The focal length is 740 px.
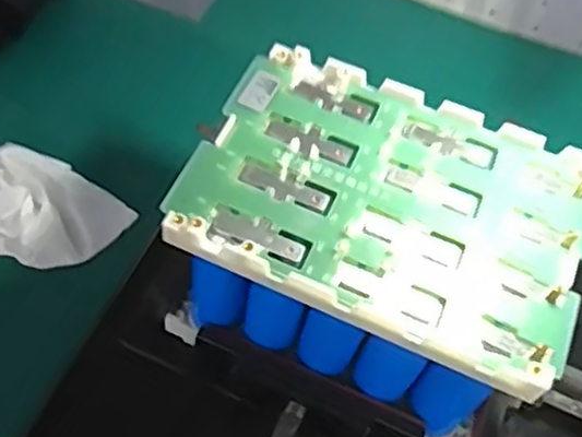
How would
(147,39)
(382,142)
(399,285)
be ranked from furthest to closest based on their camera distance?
1. (147,39)
2. (382,142)
3. (399,285)

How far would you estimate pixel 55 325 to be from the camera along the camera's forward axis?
59.4 cm

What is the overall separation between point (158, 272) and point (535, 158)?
282mm

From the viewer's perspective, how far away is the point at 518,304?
1.474 feet

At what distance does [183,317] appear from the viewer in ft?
1.804

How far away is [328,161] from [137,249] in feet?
0.711

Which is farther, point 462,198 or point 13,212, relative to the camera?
point 13,212

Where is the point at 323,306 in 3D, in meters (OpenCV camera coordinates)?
(0.019, 0.051, 0.433)

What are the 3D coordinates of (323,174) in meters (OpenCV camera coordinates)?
(0.021, -0.028, 0.481)

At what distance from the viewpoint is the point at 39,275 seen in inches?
23.69

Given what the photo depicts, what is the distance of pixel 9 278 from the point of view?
59.7cm

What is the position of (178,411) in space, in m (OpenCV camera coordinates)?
(-0.082, 0.140, 0.532)

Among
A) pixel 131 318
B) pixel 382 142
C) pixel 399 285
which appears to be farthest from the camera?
pixel 131 318

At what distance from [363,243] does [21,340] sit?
30.3 centimetres

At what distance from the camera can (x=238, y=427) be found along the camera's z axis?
0.520 metres

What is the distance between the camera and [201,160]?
0.475 meters

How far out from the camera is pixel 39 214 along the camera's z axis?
1.982ft

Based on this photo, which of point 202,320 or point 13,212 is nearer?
point 202,320

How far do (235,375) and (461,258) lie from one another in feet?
0.594

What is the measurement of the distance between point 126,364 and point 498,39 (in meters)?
0.513

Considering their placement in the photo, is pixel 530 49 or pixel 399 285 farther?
pixel 530 49

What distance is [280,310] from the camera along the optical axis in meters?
0.505

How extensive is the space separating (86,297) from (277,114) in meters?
0.233
